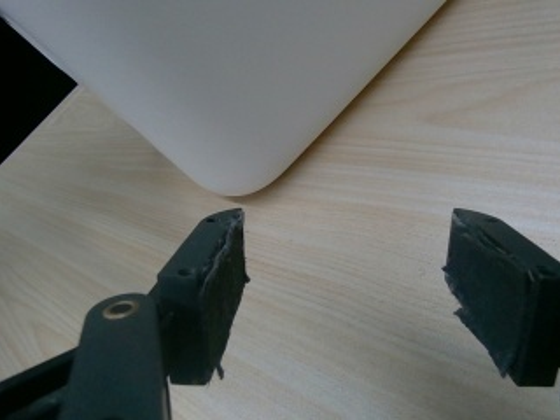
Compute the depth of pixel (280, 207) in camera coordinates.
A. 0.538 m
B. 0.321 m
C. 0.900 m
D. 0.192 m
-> D.
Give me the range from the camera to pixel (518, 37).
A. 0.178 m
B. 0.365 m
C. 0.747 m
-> A.
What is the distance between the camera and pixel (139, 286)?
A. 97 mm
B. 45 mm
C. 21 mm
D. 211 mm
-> D.
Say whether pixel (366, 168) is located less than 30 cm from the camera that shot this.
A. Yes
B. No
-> A.
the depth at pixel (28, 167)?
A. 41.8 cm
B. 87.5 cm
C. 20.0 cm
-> A.
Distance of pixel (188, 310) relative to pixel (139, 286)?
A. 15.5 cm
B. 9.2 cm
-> A.
